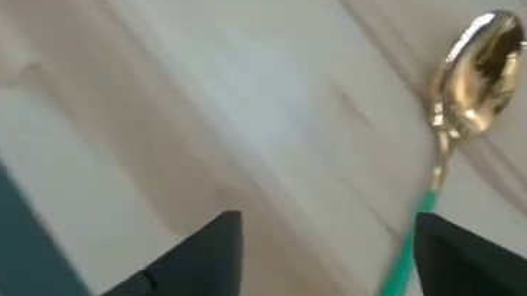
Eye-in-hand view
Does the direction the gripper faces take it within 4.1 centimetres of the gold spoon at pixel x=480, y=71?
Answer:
no
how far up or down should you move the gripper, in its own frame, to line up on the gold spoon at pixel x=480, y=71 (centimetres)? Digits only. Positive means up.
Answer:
2.2
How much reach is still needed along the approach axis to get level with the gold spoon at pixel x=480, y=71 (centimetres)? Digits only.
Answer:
7.8
